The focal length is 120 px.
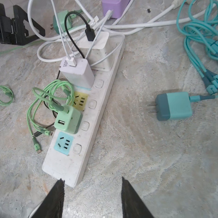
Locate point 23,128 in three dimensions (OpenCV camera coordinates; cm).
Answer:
(-22.0, 4.6, 28.3)

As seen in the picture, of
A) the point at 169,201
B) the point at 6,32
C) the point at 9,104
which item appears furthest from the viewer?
the point at 9,104

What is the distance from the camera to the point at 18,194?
23.6 cm

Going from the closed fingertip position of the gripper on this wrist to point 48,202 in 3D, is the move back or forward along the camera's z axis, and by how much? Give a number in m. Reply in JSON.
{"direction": "back", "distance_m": 0.026}

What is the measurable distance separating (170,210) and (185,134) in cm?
11.6

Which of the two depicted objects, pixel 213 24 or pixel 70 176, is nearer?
pixel 70 176

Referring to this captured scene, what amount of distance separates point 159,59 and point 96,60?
13.8cm

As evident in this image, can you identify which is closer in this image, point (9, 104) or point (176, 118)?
point (176, 118)

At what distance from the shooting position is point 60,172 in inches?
8.20

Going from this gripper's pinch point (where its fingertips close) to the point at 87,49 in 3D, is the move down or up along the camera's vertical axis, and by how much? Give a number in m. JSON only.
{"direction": "up", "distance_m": 0.150}

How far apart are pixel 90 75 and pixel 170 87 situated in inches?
6.12

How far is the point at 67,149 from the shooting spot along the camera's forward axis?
22.0cm

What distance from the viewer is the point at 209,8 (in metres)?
0.232

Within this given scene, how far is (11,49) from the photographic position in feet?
1.232

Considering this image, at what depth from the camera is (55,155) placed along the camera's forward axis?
0.719 ft

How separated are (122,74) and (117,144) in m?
0.141

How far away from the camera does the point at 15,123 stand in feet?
0.951

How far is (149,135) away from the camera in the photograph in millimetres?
236

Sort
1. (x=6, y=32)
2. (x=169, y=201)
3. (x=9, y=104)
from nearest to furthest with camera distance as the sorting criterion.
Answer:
(x=169, y=201) → (x=6, y=32) → (x=9, y=104)

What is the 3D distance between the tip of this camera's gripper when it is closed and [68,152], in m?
0.144

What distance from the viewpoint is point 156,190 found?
208 mm

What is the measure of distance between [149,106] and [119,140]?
0.281ft

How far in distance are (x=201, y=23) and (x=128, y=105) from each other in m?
0.169

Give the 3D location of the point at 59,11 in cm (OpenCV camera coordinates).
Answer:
(-15.7, -28.2, 38.1)

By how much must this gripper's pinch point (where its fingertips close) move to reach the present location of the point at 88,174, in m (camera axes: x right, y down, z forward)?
(-0.027, 0.064, 0.140)

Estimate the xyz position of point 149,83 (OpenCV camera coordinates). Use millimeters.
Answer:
(79, -47, 266)
